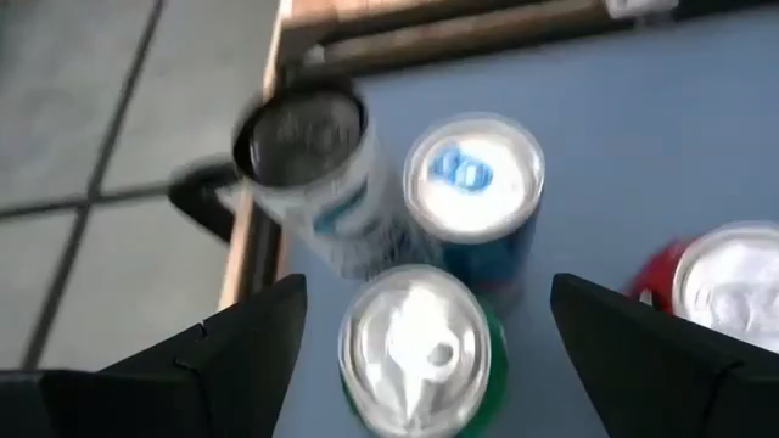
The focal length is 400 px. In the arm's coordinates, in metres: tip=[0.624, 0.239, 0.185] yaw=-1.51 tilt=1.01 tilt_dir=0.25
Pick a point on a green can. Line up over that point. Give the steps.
Green can: pixel (419, 347)
Going straight down, the gripper lands at: (449, 330)
Gap right in the picture ≈ -0.010 m
Gap up in the picture ≈ -0.005 m
Picture right, in the arm's axes = (cos(yaw), sin(yaw)) = (cos(-1.51), sin(-1.51)) = (0.061, -0.998)
Picture up, in the arm's axes = (-sin(yaw), cos(yaw)) = (0.998, 0.061)
Move = gap right × picture right + gap up × picture up = -0.010 × (0.061, -0.998) + (-0.005) × (0.998, 0.061) = (-0.006, 0.010) m
Goal = tip + move = (0.624, 0.239) + (-0.006, 0.010) = (0.618, 0.249) m
Distance to move = √((-0.006)² + 0.010²) = 0.012 m
Already lined up (within 0.02 m)? 0.012 < 0.02, so yes
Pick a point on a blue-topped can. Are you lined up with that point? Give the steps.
Blue-topped can: pixel (474, 183)
Going straight down, the gripper lands at: (449, 330)
Gap right in the picture ≈ 0.016 m
Gap up in the picture ≈ 0.046 m
Picture right, in the arm's axes = (cos(yaw), sin(yaw)) = (cos(-1.51), sin(-1.51)) = (0.061, -0.998)
Picture up, in the arm's axes = (-sin(yaw), cos(yaw)) = (0.998, 0.061)
Move = gap right × picture right + gap up × picture up = 0.016 × (0.061, -0.998) + 0.046 × (0.998, 0.061) = (0.047, -0.013) m
Goal = tip + move = (0.624, 0.239) + (0.047, -0.013) = (0.671, 0.226) m
Distance to move = √(0.047² + (-0.013)²) = 0.049 m
Lined up (within 0.02 m)? 0.049 ≥ 0.02, so no
